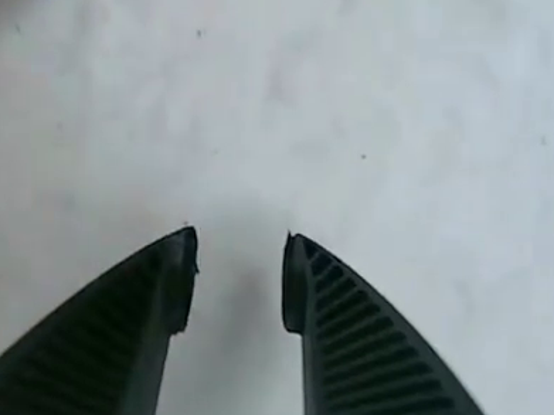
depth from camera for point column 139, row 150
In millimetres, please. 159 mm
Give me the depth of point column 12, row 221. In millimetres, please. 158 mm
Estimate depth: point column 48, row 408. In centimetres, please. 8.7 cm
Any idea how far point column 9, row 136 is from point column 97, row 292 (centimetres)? 6.7 cm
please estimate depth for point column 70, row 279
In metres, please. 0.161 m
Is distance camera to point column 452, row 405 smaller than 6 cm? no
